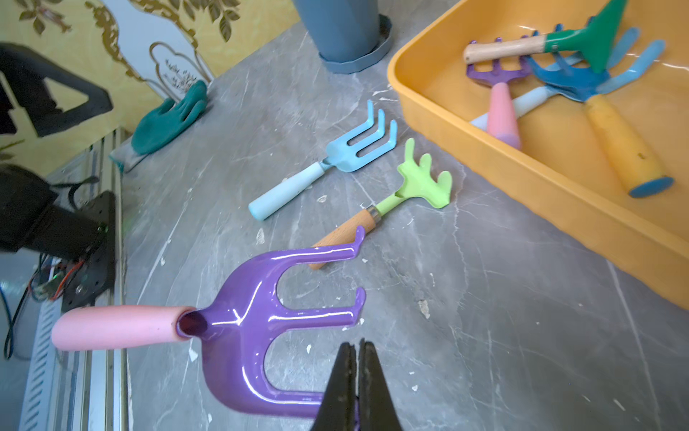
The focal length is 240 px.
1. Tell me which of the point at (x=371, y=327) and the point at (x=119, y=26) sits nearer to the lens.
point at (x=371, y=327)
2. Please determine whether the point at (x=500, y=156) is closer to the camera than the point at (x=243, y=385). Write 1 for yes and 0 for no.
0
3. How much distance separates the camera from the point at (x=507, y=28) (mm)?
333
4. Check whether the distance from the camera to the point at (x=627, y=376) is below 72 mm. Write 1 for yes and 0 for no.
0
